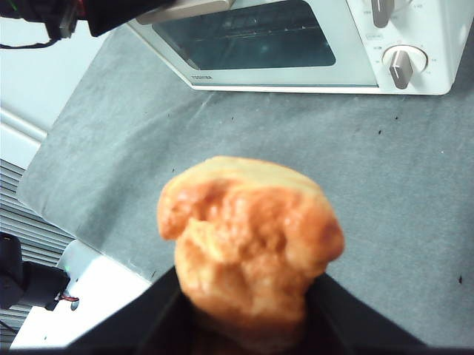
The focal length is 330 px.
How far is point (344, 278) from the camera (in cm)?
32.1
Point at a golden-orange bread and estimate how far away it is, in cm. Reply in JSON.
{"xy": [252, 225], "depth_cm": 7.8}
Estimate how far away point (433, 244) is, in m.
0.293
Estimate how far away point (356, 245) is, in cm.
32.7
